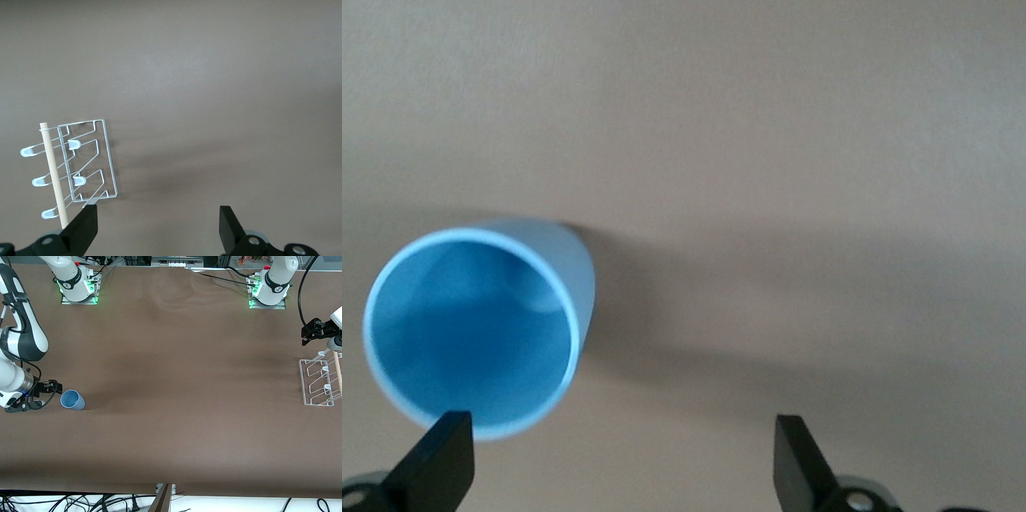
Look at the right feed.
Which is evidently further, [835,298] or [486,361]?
[835,298]

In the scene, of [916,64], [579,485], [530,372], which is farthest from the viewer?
[579,485]

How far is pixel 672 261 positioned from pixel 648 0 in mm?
135

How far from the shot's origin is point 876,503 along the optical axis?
0.11 m

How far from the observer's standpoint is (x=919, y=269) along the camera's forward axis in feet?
0.94

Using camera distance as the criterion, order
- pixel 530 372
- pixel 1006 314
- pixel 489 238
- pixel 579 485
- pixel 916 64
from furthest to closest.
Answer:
pixel 579 485
pixel 1006 314
pixel 916 64
pixel 530 372
pixel 489 238

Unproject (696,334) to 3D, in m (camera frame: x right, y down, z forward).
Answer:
(0.006, 0.044, 0.294)

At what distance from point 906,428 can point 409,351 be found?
269 mm

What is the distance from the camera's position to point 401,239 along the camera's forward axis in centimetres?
27.9

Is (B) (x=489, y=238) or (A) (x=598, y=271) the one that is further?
(A) (x=598, y=271)

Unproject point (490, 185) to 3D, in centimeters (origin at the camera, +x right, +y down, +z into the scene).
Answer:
(-10.4, -3.8, 27.4)

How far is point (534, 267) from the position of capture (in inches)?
11.23

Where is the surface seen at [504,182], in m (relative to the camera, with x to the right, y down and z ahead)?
(-0.097, -0.040, 0.273)

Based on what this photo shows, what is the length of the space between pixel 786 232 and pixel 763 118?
0.203 feet

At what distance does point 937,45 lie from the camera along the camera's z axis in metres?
0.26

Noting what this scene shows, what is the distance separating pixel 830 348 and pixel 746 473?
0.09 meters

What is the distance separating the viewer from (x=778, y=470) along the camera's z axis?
0.480 feet

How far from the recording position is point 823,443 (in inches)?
12.21

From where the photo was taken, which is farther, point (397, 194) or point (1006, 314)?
point (1006, 314)

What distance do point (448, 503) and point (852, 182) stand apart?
0.23m

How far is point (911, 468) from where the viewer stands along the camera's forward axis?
31.4cm

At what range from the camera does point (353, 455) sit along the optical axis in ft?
1.01

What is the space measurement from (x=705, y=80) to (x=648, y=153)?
1.85 inches
